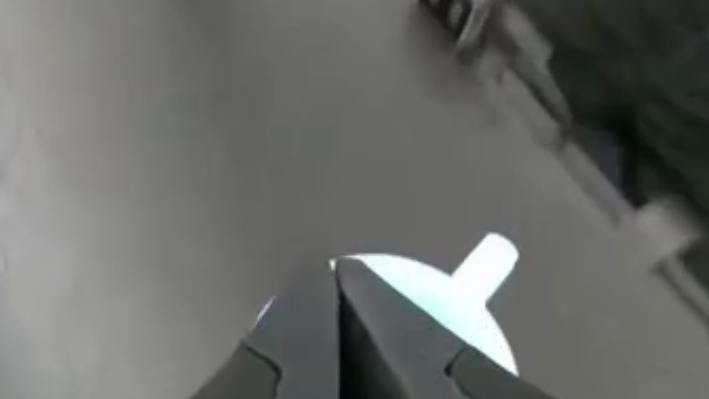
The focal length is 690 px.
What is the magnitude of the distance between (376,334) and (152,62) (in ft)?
1.127

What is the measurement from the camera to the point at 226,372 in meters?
0.068

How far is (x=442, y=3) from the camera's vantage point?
15.62 inches

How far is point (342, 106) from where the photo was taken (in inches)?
15.05

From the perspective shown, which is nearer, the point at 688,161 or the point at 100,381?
the point at 100,381

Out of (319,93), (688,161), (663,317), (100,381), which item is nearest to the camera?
(100,381)

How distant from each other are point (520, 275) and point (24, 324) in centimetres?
23.8

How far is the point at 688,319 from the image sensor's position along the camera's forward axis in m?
0.340

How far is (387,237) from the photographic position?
346 millimetres

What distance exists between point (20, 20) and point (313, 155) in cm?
20.3

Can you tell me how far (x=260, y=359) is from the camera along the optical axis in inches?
2.77

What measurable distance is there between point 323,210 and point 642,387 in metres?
0.165

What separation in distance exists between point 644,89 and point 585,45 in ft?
0.289

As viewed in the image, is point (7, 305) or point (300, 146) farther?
point (300, 146)

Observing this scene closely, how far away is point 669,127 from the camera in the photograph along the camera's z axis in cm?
75.0

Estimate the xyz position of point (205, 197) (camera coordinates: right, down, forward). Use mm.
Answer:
(-78, -1, 348)

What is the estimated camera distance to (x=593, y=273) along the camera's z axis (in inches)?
13.66

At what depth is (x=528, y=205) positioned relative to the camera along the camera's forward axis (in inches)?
14.24

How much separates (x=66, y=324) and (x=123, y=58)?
16.1cm

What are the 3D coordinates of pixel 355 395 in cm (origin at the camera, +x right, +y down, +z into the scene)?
(0.0, 2.4, 8.7)

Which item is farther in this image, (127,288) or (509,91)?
(509,91)

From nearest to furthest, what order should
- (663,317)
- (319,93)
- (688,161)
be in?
(663,317)
(319,93)
(688,161)

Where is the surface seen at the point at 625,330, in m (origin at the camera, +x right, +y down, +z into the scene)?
(0.124, 0.060, 0.335)
